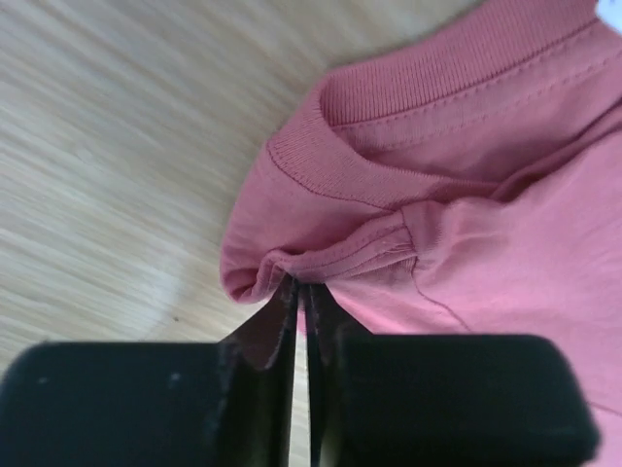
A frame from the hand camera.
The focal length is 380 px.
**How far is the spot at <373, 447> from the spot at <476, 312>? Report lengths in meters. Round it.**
0.15

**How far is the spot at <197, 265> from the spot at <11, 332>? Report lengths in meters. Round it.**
0.12

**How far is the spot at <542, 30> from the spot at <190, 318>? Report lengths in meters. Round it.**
0.17

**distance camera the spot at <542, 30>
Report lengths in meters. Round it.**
0.09

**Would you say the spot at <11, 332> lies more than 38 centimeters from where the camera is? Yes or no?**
no

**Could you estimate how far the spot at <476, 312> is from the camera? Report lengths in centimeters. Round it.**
16

